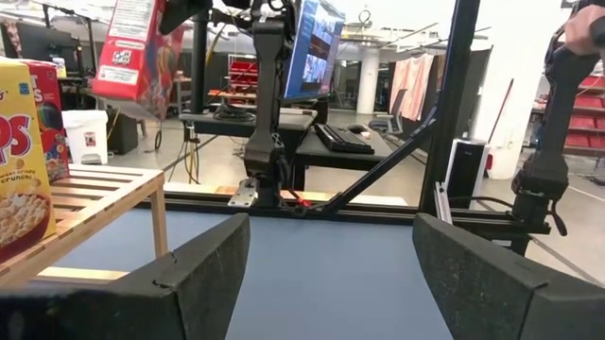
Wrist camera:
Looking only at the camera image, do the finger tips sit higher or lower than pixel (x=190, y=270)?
Higher
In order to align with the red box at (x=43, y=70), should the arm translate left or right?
Left
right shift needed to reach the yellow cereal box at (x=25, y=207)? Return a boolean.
False
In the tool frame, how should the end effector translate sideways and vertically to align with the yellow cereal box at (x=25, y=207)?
19.8 cm left, then 3.6 cm down
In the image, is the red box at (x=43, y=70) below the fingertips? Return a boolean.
False
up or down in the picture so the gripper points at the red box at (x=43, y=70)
Up
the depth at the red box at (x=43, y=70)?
Around 29.6 cm
